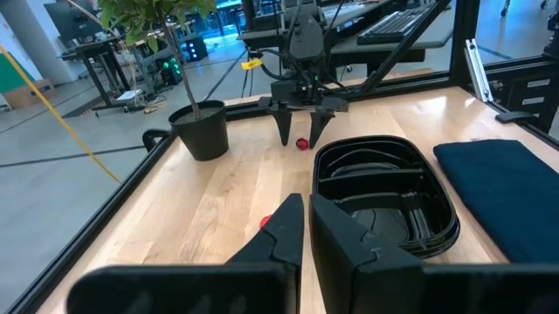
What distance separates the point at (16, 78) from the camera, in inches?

Depth: 206.2 inches.

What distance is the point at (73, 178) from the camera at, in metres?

About 2.638 metres from the camera.

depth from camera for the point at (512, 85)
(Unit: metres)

I'd estimate 0.677 metres.

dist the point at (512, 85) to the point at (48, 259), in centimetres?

237.9 centimetres

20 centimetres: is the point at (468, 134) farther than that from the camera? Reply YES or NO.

YES.

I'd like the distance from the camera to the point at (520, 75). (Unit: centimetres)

About 66.4 centimetres.

